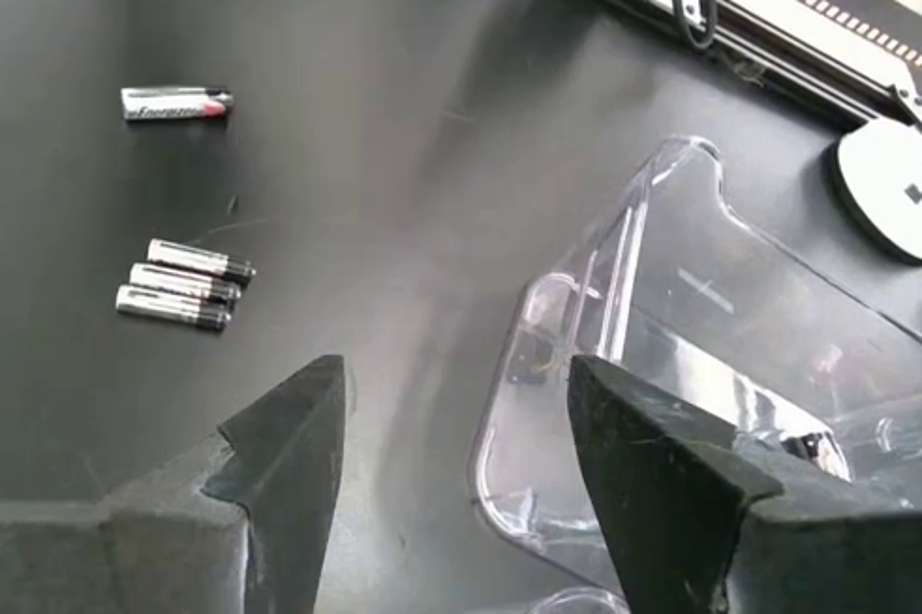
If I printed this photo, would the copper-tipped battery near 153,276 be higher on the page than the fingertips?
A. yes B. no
A.
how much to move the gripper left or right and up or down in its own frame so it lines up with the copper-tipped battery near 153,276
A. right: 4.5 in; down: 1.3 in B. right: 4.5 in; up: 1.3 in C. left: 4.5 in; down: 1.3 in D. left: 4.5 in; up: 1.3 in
C.
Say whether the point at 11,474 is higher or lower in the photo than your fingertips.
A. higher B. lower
B.
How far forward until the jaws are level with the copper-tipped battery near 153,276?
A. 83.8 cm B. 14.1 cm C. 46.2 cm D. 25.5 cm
B.
